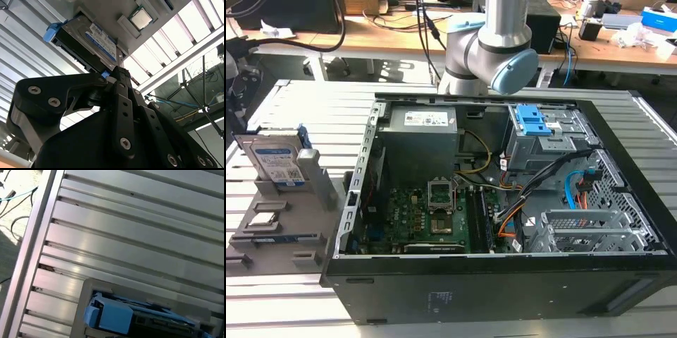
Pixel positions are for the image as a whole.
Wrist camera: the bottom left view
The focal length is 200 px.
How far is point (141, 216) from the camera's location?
349mm

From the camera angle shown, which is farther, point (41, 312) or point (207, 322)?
point (41, 312)

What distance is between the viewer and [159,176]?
359 mm

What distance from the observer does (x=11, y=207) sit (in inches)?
46.51

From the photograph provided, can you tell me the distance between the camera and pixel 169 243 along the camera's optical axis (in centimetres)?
34.6

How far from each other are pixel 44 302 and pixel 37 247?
94mm

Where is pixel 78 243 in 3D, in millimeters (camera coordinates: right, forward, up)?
(-57, 338, 17)

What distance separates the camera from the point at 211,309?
1.107ft

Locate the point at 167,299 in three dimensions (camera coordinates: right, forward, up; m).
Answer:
(0.092, 0.331, -0.076)

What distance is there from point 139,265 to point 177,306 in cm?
9.2

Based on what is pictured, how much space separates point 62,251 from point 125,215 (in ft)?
0.41

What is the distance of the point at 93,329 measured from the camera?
305mm

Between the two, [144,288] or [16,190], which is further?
[16,190]

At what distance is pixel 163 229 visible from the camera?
0.35 metres

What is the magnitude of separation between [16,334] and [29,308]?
4.8cm

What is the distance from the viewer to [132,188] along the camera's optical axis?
35.4 cm

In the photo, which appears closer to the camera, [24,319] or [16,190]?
[24,319]
